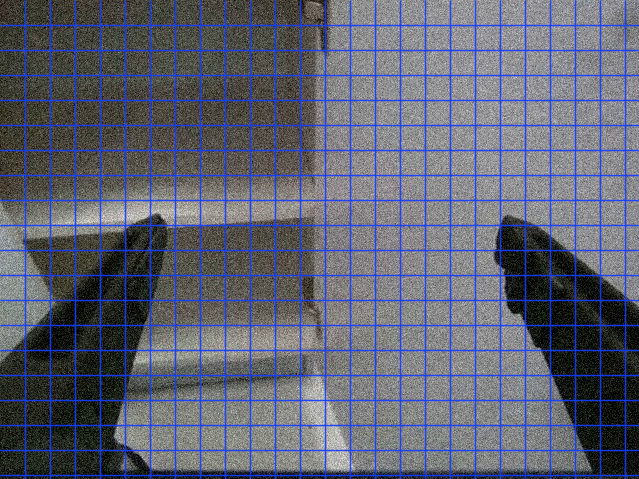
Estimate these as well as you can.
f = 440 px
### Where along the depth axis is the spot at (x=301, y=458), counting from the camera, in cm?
68.7

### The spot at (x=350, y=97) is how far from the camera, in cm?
35.9

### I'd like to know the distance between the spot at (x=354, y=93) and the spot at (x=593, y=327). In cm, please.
29.8

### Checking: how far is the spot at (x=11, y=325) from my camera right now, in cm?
57.8

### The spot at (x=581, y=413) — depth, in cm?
9.0

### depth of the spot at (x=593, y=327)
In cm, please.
8.6

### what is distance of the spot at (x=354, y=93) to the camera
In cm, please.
35.1

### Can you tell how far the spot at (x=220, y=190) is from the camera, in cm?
55.7

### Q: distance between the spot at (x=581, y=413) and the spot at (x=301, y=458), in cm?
67.9

